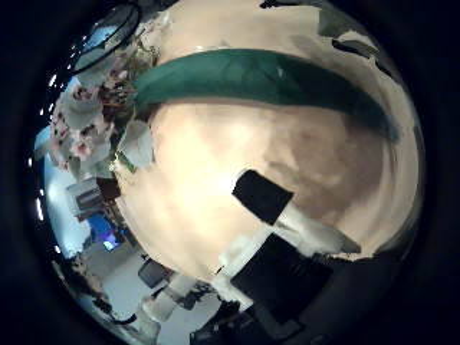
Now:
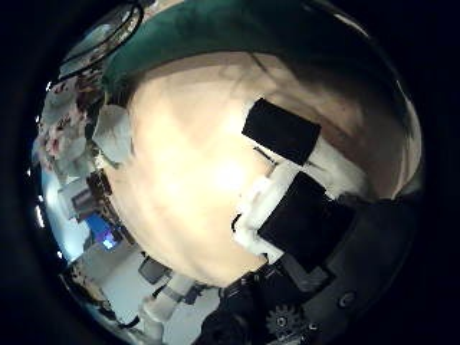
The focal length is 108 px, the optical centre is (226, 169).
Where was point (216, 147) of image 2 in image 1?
[225, 163]
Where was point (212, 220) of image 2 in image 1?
[219, 218]
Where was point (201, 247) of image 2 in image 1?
[207, 244]
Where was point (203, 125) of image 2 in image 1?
[217, 148]
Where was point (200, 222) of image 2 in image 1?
[209, 219]
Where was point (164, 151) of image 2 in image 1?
[185, 163]
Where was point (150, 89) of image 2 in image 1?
[173, 113]
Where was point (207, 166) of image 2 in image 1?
[219, 176]
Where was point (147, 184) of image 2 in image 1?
[164, 188]
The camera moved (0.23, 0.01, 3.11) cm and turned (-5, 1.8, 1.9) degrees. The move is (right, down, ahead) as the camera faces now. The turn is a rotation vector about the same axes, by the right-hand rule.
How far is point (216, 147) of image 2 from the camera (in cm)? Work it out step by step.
Same point in image 1: (225, 163)
Lens distortion: small
With the camera's turn undone = (225, 163) rotated by (5, -1.8, -1.9) degrees = (221, 154)
Parallax in y = 154 − 147 = 7 px, too small to triangulate
Depth by eye ≈ 6.6 cm
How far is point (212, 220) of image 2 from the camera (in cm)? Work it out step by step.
Same point in image 1: (219, 218)
Lens distortion: small
With the camera's turn undone = (219, 218) rotated by (5, -1.8, -1.9) degrees = (217, 207)
Parallax in y = 207 − 220 = -13 px
Pixels from centre = 207 − 169 = 38 px
Depth = (focal length × move down − pixels from centre × move ahead) ÷ parallax = (108 × 0.01 − 38 × 3.11) ÷ (-13) = (1.08 − 118.18) ÷ (-13) = -117.1 ÷ (-13) = 9.0 cm
